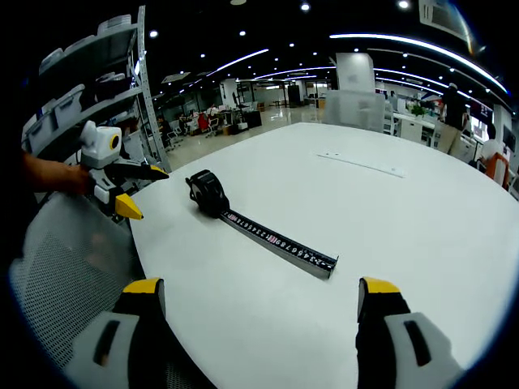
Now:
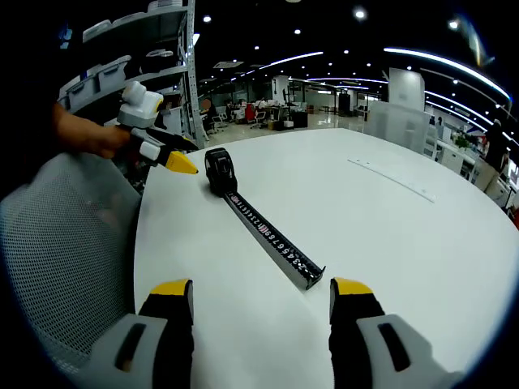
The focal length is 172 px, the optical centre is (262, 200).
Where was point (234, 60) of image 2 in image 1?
[181, 72]
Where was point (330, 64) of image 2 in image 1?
[276, 59]
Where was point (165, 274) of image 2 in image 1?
[198, 307]
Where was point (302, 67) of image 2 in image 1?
[249, 67]
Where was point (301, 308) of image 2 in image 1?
[329, 294]
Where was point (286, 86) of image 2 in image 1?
[235, 89]
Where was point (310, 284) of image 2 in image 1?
[331, 272]
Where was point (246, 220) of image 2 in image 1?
[253, 235]
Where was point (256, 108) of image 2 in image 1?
[209, 116]
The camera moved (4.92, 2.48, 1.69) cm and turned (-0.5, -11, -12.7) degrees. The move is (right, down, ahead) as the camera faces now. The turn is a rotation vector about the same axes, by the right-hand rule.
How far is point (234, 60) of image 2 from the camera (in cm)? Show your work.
Same point in image 1: (181, 72)
Lens distortion: too large to triangulate
Estimated depth ≈ 394.4 cm
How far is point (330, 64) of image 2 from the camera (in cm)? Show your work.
Same point in image 1: (276, 59)
Lens distortion: too large to triangulate
Estimated depth ≈ 413.2 cm
